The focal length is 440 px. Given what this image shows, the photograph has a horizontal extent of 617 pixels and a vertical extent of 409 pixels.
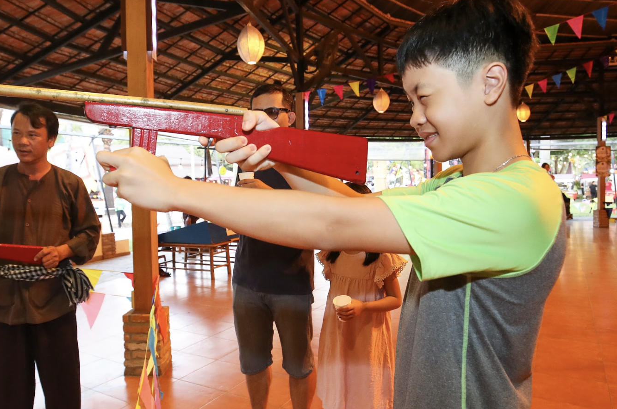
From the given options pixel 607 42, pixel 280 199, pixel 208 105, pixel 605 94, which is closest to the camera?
pixel 280 199

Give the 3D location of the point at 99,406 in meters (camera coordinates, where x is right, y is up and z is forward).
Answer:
(-1.40, -1.36, 2.76)

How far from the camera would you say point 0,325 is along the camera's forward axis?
1971mm

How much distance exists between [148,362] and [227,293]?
425cm

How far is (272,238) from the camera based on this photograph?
2.30 feet

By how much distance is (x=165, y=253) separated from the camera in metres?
9.74

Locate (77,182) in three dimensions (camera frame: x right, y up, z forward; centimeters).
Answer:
(-129, 12, 231)

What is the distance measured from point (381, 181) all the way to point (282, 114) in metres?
17.3

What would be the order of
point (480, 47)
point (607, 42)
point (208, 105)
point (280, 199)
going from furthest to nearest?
point (607, 42) → point (208, 105) → point (480, 47) → point (280, 199)

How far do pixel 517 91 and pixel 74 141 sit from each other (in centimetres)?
1217

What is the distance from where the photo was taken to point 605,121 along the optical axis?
12898 millimetres

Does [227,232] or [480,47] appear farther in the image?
[227,232]

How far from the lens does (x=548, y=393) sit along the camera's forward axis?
10.0 feet

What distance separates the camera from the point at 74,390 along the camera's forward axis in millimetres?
2146

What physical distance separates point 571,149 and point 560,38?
373 inches

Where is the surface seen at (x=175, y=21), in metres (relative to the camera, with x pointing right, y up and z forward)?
(-1.98, 2.68, 6.33)

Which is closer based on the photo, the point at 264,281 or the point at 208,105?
the point at 208,105

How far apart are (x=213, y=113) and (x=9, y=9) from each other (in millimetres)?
5679

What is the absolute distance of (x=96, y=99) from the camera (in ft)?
3.30

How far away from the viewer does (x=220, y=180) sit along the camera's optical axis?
1267cm

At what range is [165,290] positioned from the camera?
6.04 metres

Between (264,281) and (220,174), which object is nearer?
(264,281)

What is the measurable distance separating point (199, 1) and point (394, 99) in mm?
9242
